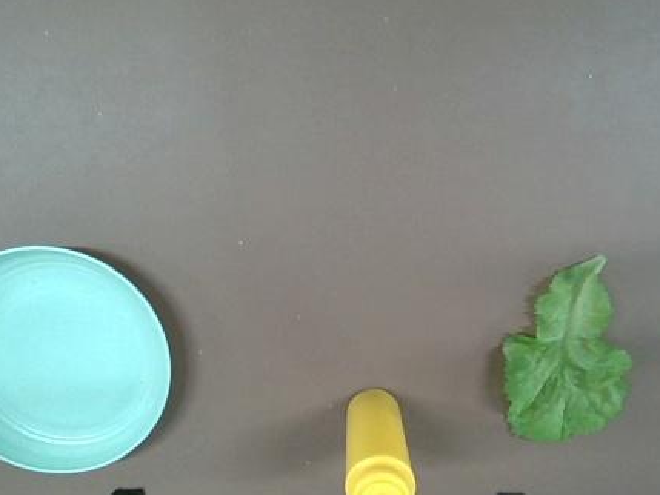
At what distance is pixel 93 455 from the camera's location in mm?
519

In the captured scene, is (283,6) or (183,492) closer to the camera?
(283,6)

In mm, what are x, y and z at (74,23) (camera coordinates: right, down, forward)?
(-199, -174, 488)

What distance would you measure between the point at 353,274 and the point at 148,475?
0.865 feet

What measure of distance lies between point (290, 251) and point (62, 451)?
0.268 m

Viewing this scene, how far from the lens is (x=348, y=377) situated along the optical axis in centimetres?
51.9

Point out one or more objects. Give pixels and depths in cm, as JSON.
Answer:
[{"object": "green plate", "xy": [50, 357], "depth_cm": 52.0}, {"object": "yellow bottle", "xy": [379, 457], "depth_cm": 38.1}, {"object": "lettuce", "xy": [566, 357], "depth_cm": 49.7}, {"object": "brown table", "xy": [362, 103], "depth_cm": 48.9}]

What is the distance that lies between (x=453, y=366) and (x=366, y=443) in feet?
0.456

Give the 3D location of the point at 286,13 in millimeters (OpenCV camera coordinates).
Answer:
(-33, -183, 482)

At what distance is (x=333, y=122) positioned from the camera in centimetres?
49.1

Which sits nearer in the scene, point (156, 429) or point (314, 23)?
point (314, 23)

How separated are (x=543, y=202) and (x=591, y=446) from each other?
0.231m

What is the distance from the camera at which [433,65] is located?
1.586ft

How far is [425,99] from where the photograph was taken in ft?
1.597

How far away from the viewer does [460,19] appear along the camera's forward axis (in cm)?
47.8

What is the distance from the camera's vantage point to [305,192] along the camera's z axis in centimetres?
50.0

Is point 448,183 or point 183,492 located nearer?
point 448,183

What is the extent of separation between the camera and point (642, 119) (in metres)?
0.483
